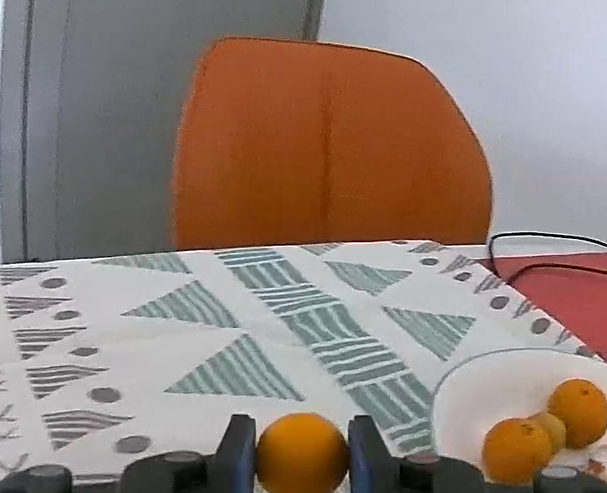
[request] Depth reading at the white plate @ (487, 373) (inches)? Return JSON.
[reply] {"value_in": 14}
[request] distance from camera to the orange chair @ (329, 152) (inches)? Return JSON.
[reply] {"value_in": 33}
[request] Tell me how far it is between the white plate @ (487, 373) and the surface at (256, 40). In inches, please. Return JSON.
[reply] {"value_in": 22}
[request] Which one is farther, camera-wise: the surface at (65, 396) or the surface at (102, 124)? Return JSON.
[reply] {"value": "surface at (102, 124)"}
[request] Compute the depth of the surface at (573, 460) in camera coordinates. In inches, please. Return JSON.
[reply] {"value_in": 13}
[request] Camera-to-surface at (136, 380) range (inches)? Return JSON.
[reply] {"value_in": 14}
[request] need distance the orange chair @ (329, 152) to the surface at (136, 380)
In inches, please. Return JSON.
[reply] {"value_in": 22}
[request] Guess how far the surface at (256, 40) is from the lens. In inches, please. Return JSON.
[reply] {"value_in": 31}
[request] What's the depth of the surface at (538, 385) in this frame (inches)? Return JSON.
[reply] {"value_in": 14}
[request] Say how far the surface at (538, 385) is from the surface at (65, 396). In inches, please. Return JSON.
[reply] {"value_in": 11}
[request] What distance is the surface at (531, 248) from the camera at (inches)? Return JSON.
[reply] {"value_in": 28}
